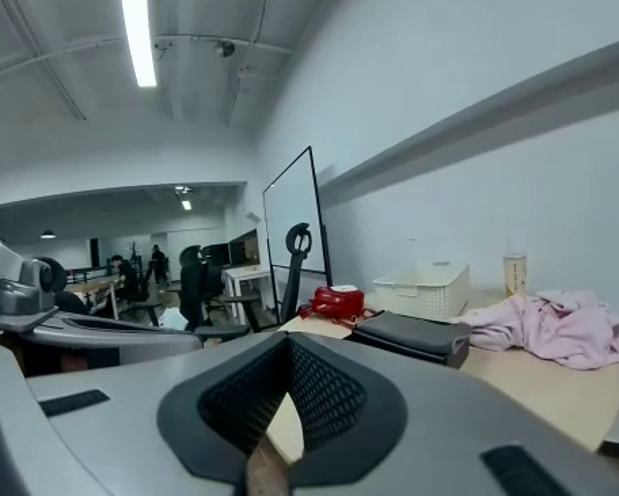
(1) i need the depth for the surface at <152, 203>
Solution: The depth is 3925 mm.
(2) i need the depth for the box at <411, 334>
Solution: The depth is 407 mm.
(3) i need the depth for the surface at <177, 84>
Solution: The depth is 1732 mm.
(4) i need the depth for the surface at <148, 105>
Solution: The depth is 2027 mm.
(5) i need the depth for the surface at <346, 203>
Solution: The depth is 1595 mm.
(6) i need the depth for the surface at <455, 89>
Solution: The depth is 612 mm.
